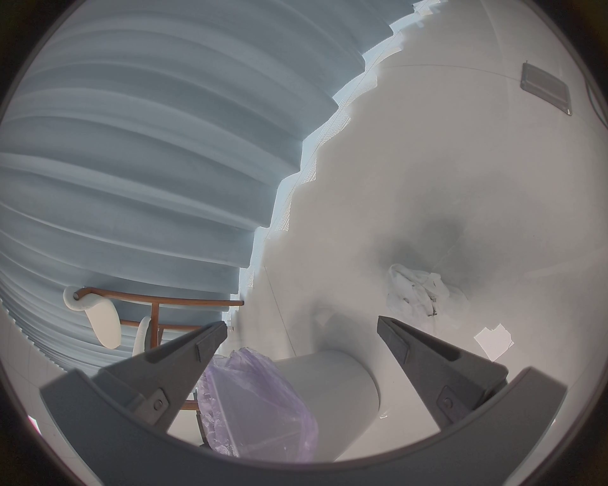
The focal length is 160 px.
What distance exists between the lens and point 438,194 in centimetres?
20.5

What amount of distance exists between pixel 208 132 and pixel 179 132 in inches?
3.30

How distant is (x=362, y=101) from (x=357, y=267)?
463 mm

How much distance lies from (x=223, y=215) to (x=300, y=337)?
16.64 inches

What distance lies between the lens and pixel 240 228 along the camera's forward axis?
617 mm

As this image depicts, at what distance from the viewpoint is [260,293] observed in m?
0.599

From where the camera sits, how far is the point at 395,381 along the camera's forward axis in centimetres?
19.3

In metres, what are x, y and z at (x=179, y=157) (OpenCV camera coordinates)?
(-0.356, -0.247, 0.367)

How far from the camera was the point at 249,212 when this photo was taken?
20.68 inches

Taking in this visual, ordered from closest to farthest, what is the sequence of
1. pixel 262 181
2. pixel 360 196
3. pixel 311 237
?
1. pixel 360 196
2. pixel 311 237
3. pixel 262 181

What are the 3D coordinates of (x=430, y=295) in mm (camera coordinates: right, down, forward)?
(128, 52, 135)

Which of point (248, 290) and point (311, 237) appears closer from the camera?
point (311, 237)

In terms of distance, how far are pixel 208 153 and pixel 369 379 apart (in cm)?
66.5

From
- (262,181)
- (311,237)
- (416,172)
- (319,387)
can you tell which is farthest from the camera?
(262,181)

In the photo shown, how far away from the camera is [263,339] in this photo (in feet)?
1.695

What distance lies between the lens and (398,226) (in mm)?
256

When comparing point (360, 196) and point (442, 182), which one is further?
point (360, 196)

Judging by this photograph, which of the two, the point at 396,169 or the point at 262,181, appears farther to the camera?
the point at 262,181

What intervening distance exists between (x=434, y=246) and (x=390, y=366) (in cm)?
20.4

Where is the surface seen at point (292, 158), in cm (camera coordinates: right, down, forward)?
(-3.6, -26.5, 47.6)

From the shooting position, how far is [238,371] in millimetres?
148

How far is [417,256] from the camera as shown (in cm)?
22.0

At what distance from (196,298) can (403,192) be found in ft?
2.655
